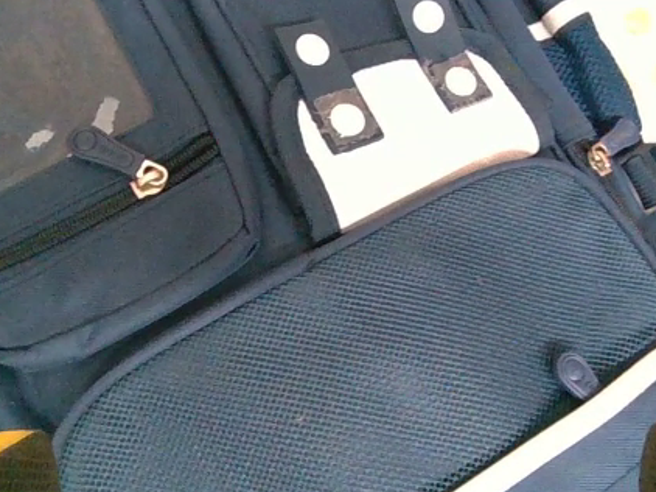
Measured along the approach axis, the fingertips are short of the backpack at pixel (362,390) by 10.2 centimeters.
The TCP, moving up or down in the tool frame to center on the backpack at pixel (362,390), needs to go 7.4 centimeters down.
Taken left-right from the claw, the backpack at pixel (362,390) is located 0.7 centimeters to the right.
